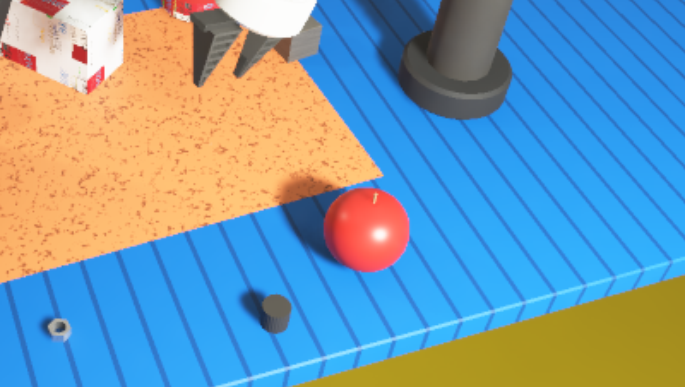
Say the depth of the box located at x=60, y=26. Give it in cm.
94.9
Length of the straight line joining the spot at pixel x=495, y=302 and the spot at pixel x=393, y=317 in cm?
9.5
What's the depth to the cap located at x=274, y=314 in cm?
82.1
depth of the spot at pixel x=393, y=317
Give it in cm.
86.7
